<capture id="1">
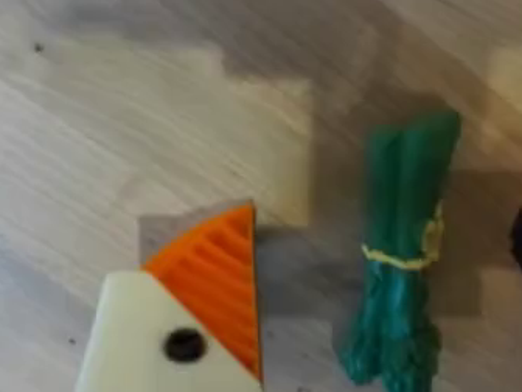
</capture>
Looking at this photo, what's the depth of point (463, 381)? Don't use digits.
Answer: eight inches
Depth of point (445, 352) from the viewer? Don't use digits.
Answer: eight inches
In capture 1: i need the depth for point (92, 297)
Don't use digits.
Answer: eight inches
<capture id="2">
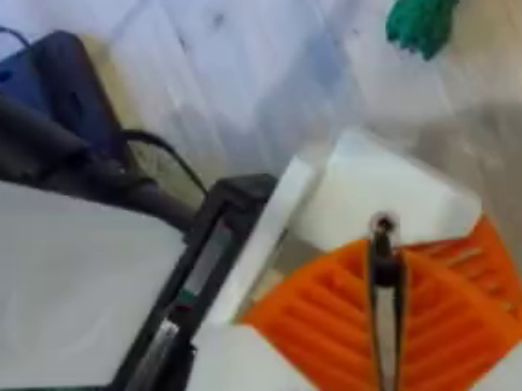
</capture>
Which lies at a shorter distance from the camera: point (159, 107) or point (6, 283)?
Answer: point (6, 283)
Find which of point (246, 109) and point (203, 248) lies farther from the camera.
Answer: point (246, 109)
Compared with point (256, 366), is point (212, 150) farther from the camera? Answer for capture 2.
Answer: yes
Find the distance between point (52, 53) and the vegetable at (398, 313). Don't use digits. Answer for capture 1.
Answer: six inches
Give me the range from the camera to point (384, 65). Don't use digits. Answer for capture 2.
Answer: fifteen inches
